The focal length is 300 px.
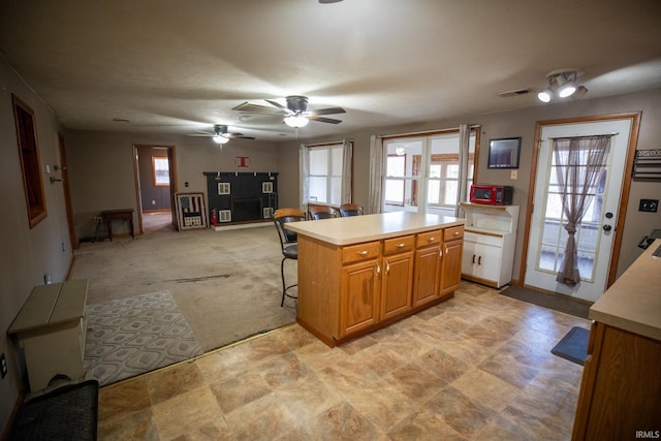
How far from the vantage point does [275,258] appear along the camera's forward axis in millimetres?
5113

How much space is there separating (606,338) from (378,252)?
158 cm

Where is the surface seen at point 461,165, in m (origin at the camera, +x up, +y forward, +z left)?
(0.79, 4.36, -1.88)

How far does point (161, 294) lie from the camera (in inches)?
141

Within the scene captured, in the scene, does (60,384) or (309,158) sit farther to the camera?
(309,158)

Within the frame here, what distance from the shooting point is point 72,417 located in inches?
59.1

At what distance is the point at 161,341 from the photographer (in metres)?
2.60

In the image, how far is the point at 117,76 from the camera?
8.96 feet

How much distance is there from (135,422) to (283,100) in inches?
125

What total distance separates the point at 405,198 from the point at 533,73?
316cm

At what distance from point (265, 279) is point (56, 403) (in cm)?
259

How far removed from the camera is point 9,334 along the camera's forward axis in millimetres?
1826

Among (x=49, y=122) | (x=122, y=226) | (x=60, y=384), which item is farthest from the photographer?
(x=122, y=226)

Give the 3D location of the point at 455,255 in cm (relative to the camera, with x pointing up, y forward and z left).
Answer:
(-39, 340, -141)

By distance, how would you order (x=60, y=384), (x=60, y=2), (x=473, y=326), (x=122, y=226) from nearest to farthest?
(x=60, y=2)
(x=60, y=384)
(x=473, y=326)
(x=122, y=226)

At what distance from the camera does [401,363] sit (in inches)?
92.4

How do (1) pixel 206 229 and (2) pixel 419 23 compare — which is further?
(1) pixel 206 229

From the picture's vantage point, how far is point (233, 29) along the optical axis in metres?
1.82

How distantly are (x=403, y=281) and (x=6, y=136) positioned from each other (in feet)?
10.9

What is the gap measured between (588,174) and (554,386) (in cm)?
251

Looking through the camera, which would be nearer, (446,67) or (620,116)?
(446,67)

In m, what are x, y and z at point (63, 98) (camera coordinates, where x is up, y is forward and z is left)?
(1.44, 3.58, 3.15)

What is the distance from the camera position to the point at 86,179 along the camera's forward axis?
20.6ft
